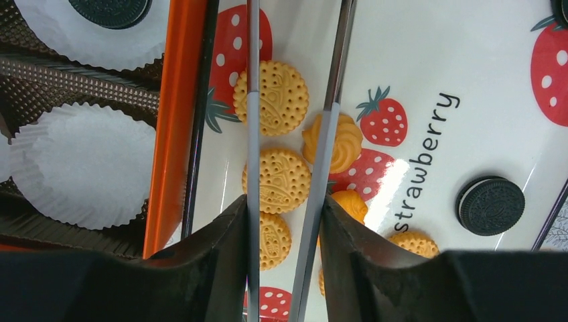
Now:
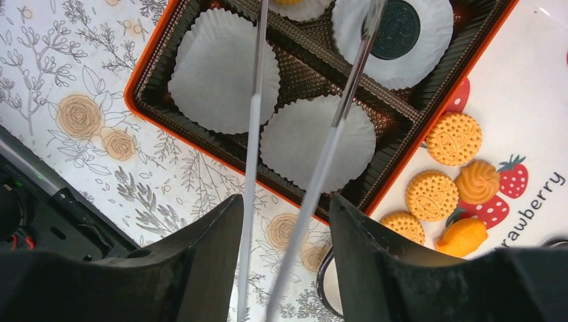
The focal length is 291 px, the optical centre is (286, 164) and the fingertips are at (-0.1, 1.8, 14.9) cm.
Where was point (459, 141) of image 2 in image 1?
[274, 100]
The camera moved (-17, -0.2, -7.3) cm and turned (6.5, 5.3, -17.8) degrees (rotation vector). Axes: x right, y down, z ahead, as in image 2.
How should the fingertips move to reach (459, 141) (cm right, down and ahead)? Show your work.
Match in image 1: (274, 100)
Lens distortion: small
Corrected for the turn = (274, 100) rotated by (-6.5, -5.3, 17.8) degrees = (263, 128)
Disparity in x = 263 - 459 = -196 px
Pixels from centre = 263 - 286 = -23 px
Depth = (focal length * move right - pixels from centre * move ahead) / disparity = (291 * (-17) - (-23) * (-7.3)) / (-196) = (-4947 - 167.9) / (-196) = -5114.9 / (-196) = 26.1 cm
Right of the camera = (x - centre x) * depth / focal length = (459 - 286) * 26.1 / 291 = 15.5 cm
Down from the camera = (y - centre y) * depth / focal length = (141 - 164) * 26.1 / 291 = -2.1 cm
Offset = (right, down, depth) - fingertips = (15.5, -2.1, 26.1) - (-0.1, 1.8, 14.9) = (15.6, -3.9, 11.2) cm
If I closed now, would that point be between the fingertips? no
